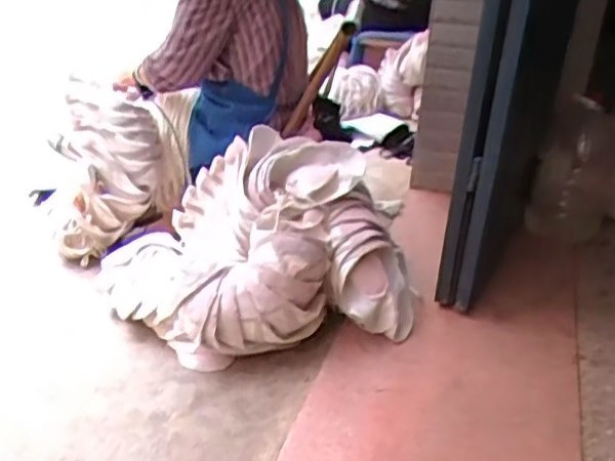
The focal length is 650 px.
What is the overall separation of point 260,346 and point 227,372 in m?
0.10

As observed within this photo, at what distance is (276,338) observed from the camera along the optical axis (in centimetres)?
136.8

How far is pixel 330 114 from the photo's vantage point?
1913 mm

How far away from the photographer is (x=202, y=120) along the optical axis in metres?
1.76

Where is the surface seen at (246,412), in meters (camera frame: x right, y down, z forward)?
(-0.121, 0.361, 1.296)

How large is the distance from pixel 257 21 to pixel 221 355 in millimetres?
843

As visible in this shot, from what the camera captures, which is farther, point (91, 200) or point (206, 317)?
point (91, 200)

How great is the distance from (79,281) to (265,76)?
75.1 cm

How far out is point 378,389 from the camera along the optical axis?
52.26 inches

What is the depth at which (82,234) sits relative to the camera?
175.9cm

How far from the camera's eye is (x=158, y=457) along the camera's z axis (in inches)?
46.40

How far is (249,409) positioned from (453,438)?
0.40 m

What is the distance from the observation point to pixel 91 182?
163.4 centimetres

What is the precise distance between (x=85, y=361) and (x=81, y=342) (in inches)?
4.64

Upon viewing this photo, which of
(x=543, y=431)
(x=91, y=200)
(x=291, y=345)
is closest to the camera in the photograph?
(x=543, y=431)

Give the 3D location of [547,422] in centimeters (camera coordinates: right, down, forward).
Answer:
(46.4, 37.1, 126.3)

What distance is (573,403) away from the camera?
4.321 feet

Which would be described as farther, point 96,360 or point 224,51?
point 224,51

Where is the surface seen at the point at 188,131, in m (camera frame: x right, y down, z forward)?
(-0.324, -0.268, 1.774)

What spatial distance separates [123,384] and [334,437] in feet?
1.53

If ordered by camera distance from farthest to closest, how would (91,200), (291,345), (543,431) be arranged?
(91,200), (291,345), (543,431)

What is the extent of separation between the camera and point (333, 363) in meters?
1.42

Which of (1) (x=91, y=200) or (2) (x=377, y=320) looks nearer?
(2) (x=377, y=320)
